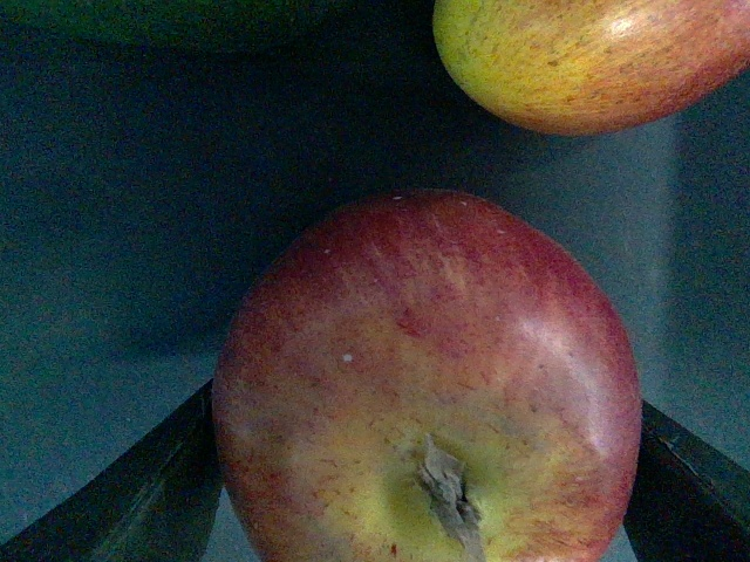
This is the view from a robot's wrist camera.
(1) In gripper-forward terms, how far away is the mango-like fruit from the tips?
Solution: 1.1 centimeters
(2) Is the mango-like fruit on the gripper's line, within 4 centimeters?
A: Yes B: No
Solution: B
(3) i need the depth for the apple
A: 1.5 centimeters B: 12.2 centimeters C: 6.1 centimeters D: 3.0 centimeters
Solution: C
